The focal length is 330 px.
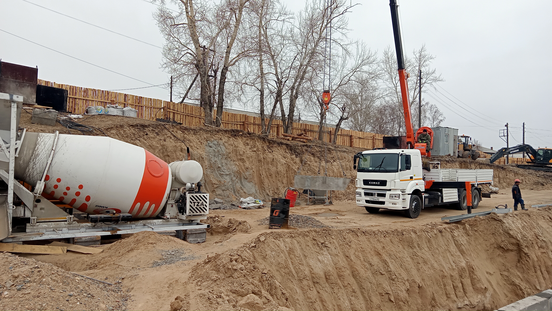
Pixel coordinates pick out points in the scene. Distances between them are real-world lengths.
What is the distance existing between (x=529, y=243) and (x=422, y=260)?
17.5ft

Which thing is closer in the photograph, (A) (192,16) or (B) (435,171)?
(B) (435,171)

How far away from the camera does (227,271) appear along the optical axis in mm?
5574

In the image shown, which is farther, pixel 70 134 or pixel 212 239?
pixel 212 239

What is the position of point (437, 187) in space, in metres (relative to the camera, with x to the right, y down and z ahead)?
(7.24, 1.45, 14.76)

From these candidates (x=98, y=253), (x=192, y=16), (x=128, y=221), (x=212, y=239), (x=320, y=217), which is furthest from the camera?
(x=192, y=16)

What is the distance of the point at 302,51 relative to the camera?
78.3 ft

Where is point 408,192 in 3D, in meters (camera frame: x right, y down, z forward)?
(5.24, 1.48, 13.08)

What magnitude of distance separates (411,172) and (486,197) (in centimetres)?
1018

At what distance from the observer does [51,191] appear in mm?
7703

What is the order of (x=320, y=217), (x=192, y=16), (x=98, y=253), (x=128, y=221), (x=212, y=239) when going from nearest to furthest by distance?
(x=98, y=253)
(x=128, y=221)
(x=212, y=239)
(x=320, y=217)
(x=192, y=16)

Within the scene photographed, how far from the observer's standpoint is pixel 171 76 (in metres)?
21.1

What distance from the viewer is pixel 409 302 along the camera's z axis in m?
8.83

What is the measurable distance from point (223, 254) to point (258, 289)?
1102 millimetres

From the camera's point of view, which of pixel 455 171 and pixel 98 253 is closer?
pixel 98 253

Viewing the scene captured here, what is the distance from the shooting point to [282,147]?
2103cm

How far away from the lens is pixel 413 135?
16.3 m

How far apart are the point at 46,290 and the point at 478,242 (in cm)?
1250

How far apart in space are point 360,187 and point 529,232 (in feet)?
20.7

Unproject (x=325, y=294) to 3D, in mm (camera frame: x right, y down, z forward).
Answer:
(1153, 3222, 7656)

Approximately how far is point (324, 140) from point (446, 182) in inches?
555

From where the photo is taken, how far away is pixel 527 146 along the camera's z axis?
117 feet

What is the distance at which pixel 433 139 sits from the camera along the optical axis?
104 ft
